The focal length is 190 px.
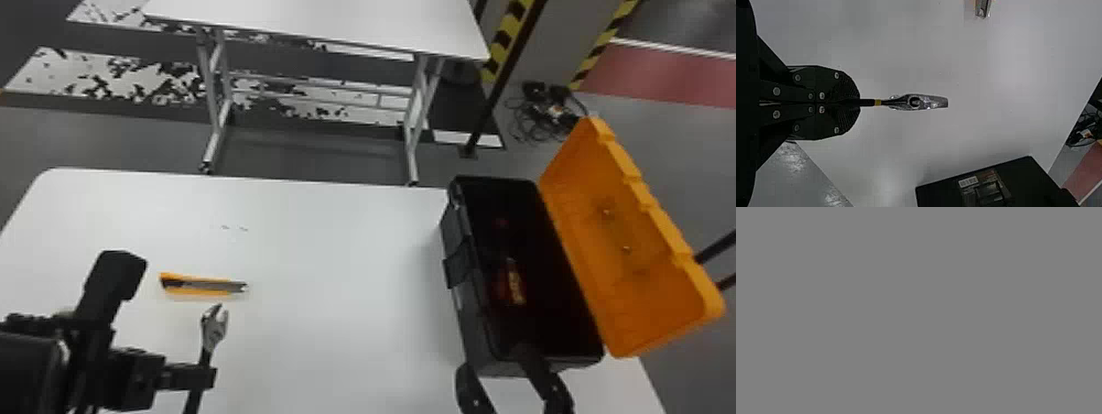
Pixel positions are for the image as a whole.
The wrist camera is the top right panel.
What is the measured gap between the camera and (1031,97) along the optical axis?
378 millimetres

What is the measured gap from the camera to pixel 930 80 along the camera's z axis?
30.2 centimetres

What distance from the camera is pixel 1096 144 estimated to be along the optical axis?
229.5 cm

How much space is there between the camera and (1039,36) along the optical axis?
0.967 ft

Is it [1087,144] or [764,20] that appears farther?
[1087,144]

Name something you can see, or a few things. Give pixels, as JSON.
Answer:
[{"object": "wrench", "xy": [927, 103]}]

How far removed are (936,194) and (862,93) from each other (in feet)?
1.061

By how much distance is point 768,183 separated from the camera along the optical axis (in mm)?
1490

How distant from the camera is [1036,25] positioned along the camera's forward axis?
0.281m

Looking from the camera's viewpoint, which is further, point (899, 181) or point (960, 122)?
point (899, 181)

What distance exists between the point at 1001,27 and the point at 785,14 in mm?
272

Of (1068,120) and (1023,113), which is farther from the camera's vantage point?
(1068,120)

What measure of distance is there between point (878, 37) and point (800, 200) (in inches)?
79.59

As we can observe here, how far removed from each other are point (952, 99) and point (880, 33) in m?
0.166

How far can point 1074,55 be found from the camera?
1.092ft

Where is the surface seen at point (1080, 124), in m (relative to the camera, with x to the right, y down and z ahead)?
(1.613, 0.208, 1.892)

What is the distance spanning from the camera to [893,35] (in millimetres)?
246

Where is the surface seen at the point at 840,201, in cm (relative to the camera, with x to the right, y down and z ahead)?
(-76.2, 95.2, 186.1)
